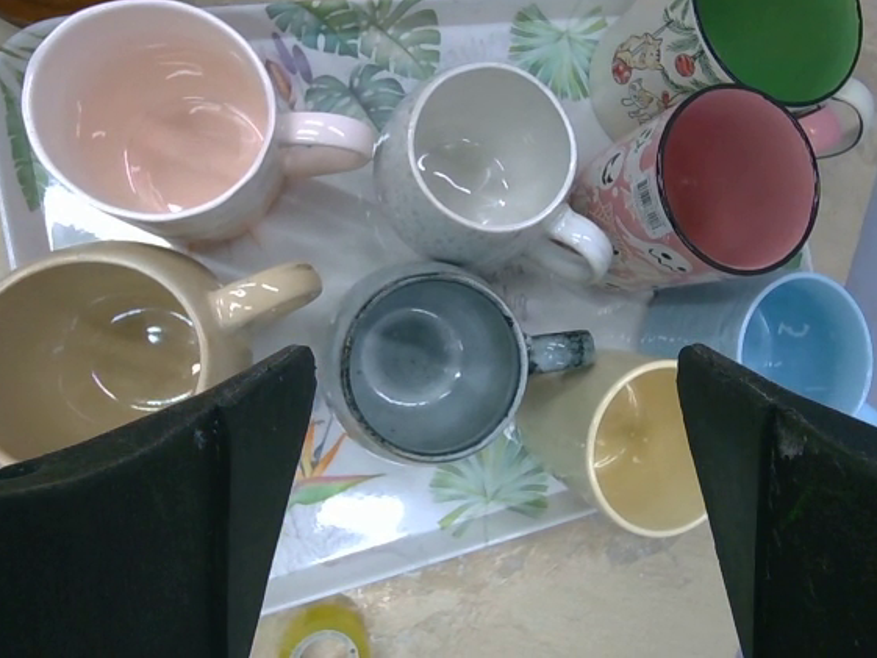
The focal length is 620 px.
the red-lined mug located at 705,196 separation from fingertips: 234 mm
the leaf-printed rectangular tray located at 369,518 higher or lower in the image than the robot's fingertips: lower
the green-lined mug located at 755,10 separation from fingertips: 304 mm
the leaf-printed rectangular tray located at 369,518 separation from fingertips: 223 mm
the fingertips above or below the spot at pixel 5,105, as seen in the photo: below
